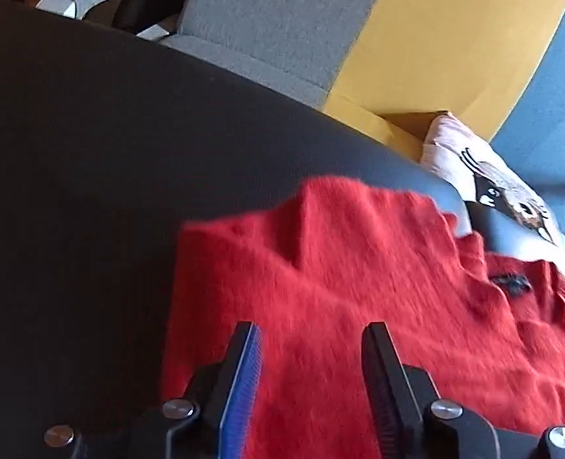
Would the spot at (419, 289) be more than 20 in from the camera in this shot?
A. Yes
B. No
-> B. No
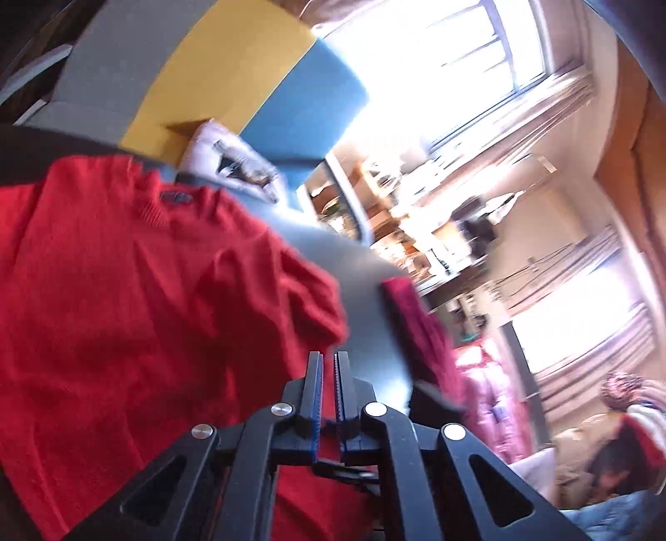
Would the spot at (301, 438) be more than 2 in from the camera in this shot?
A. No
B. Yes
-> B. Yes
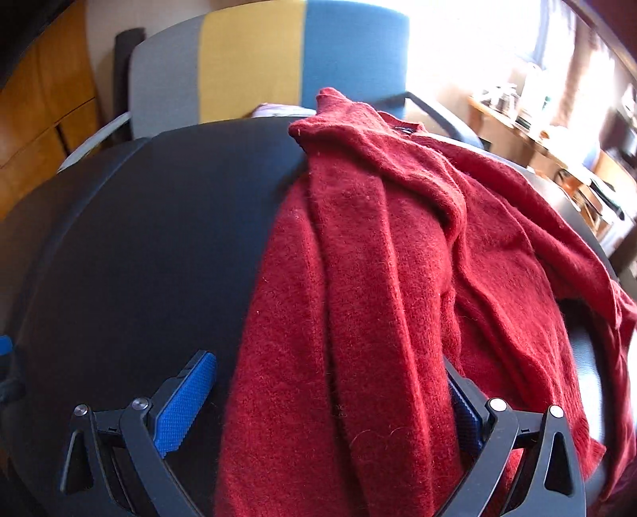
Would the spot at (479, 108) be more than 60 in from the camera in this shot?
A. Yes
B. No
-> B. No
